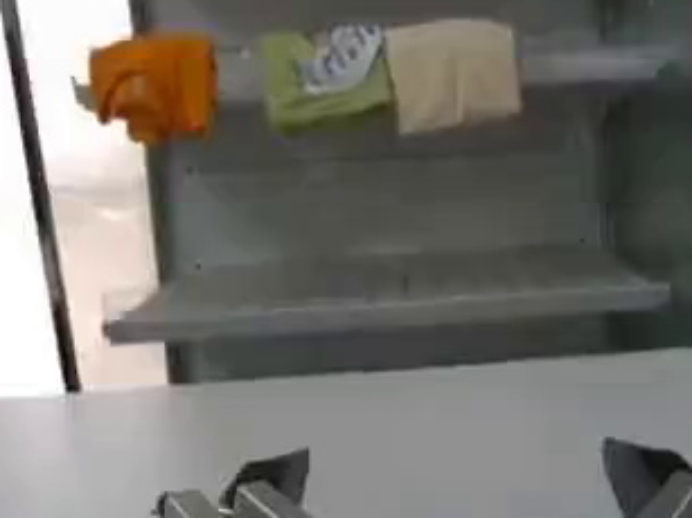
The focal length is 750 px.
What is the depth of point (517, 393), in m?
0.592
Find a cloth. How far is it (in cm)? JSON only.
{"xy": [451, 55], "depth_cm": 111.6}
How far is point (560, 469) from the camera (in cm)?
45.6
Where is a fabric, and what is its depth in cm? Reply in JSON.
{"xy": [316, 95], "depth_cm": 110.8}
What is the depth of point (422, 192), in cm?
151.8
